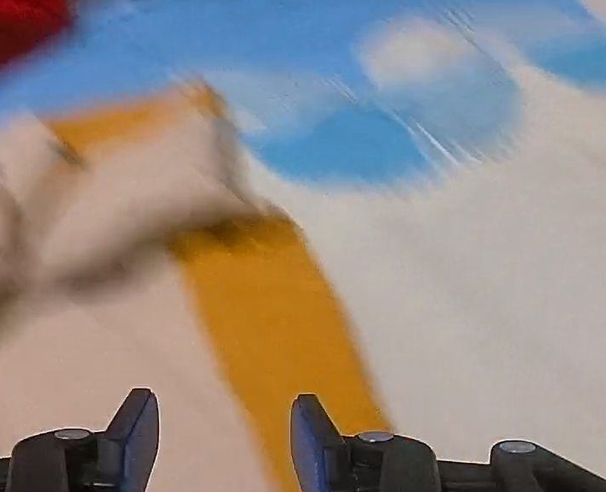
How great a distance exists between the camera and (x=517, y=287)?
1.276ft

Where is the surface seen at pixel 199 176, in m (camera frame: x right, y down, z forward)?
(-0.074, -0.050, 0.466)

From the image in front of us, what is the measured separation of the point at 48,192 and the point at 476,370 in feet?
1.106

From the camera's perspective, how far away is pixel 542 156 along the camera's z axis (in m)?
0.490

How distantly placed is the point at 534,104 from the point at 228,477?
1.384ft

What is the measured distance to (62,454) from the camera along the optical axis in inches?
3.38

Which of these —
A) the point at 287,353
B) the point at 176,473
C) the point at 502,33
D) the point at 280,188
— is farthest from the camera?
the point at 502,33

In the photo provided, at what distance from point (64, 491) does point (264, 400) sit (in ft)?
0.905

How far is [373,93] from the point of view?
623 millimetres

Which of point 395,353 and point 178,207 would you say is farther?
point 178,207

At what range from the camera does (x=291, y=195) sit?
51.8cm

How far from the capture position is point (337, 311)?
1.291ft

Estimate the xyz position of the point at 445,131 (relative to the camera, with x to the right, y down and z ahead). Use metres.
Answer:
(0.124, -0.098, 0.546)

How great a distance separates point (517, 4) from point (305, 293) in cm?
53.2

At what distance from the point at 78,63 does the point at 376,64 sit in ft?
1.479

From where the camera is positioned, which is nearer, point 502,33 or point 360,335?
point 360,335

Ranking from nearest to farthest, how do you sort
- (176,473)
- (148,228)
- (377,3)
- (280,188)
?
(176,473) < (148,228) < (280,188) < (377,3)

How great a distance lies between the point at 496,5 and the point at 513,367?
1.819 ft

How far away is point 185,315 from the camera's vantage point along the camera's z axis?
1.323 feet

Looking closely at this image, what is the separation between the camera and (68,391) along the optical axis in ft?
1.229

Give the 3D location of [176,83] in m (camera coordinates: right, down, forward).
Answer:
(-0.145, -0.191, 0.736)

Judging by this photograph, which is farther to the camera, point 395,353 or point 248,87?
point 248,87

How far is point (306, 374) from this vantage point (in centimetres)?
35.8
